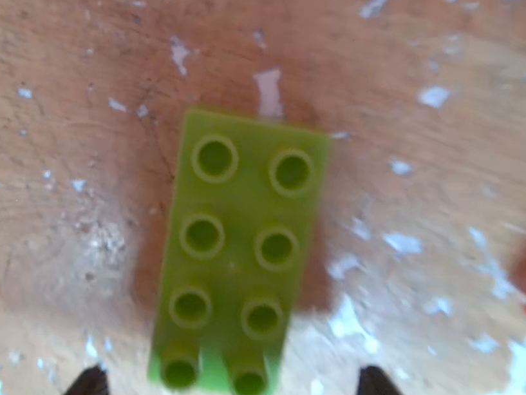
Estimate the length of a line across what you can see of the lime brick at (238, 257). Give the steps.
Real size: about 3.0 cm
Edges: (166, 243), (305, 271)
Size in the image = sqrt((305 - 166)^2 + (271 - 243)^2) = 142 px
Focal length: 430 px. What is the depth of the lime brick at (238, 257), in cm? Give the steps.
Distance = focal length * real size / size in the image = 430 * 3.0 / 142 = 9.1 cm
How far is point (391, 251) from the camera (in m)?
0.11
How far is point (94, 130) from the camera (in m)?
0.10
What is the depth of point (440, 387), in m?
0.12
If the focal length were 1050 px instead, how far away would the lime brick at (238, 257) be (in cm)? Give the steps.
Distance = focal length * real size / size in the image = 1050 * 3.0 / 142 = 22.2 cm
